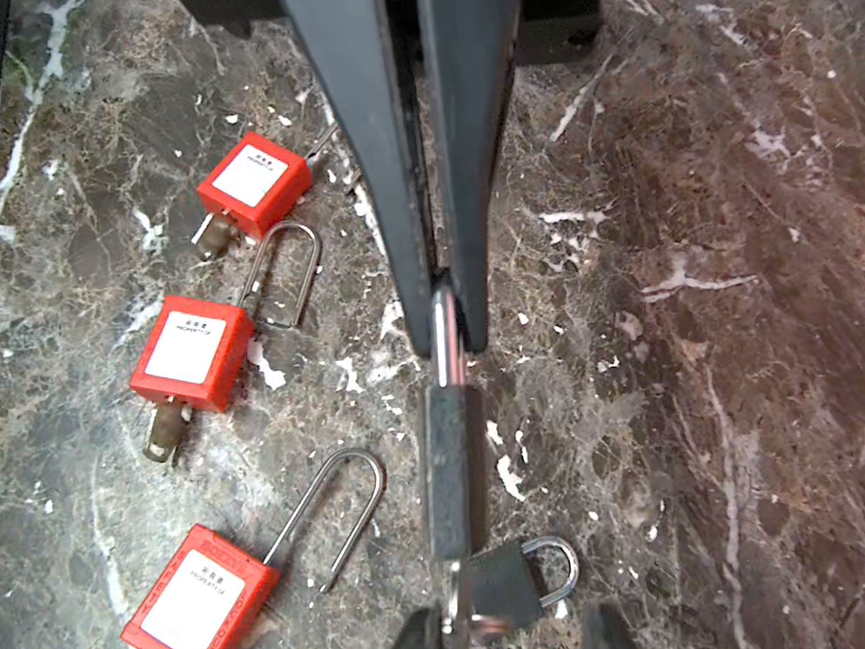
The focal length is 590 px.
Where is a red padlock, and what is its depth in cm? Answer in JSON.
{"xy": [249, 193], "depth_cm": 31.4}
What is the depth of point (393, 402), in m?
0.30
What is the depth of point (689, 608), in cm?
26.9
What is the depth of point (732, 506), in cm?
28.9
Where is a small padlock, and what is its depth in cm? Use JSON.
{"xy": [191, 360], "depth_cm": 27.5}
